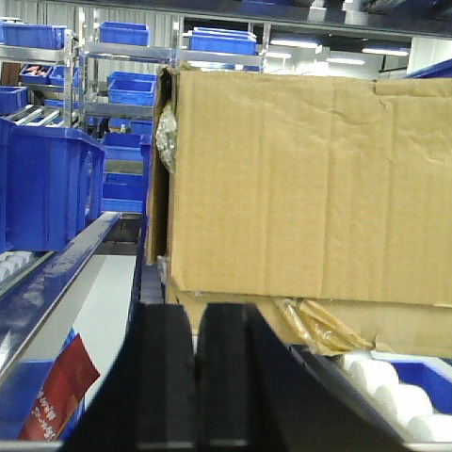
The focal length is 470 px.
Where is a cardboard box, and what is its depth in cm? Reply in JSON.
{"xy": [321, 190], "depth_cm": 32.0}
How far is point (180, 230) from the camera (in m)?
0.32
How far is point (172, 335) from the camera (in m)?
0.10
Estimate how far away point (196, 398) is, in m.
0.08
